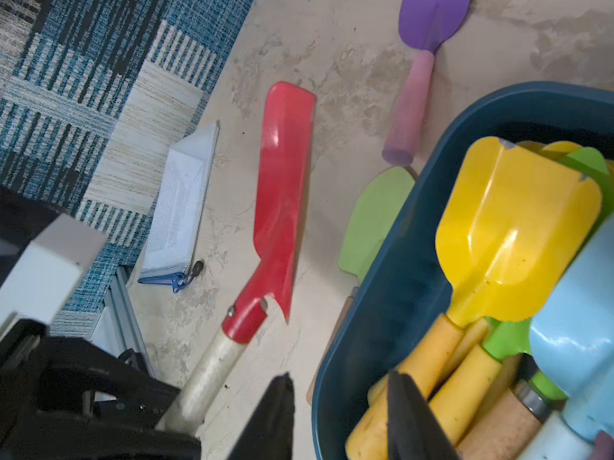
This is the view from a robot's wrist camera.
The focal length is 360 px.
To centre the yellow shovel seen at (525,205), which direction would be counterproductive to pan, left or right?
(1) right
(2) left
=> 2
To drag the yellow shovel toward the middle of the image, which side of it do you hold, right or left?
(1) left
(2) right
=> 1
